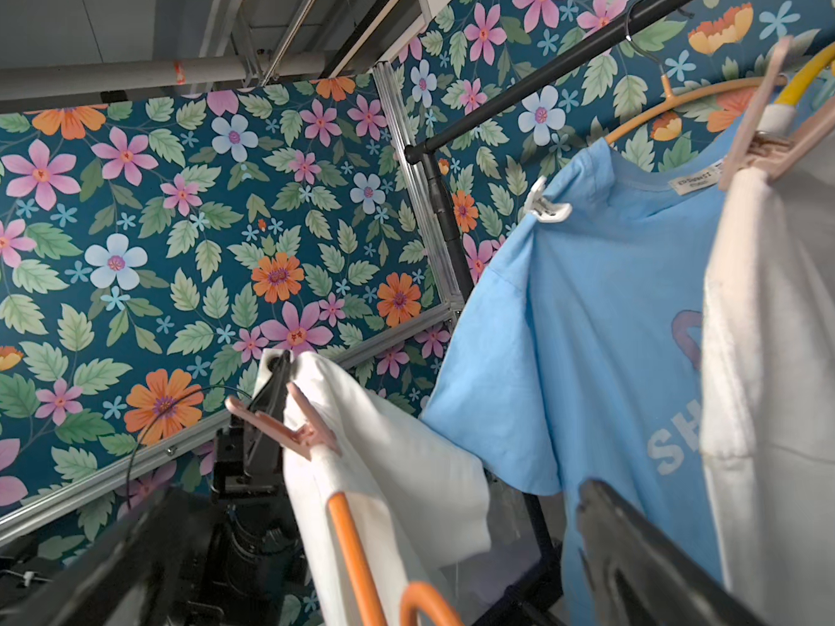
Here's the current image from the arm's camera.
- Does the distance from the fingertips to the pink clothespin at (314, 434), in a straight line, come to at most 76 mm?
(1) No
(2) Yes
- 1
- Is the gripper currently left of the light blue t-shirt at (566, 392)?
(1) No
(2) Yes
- 2
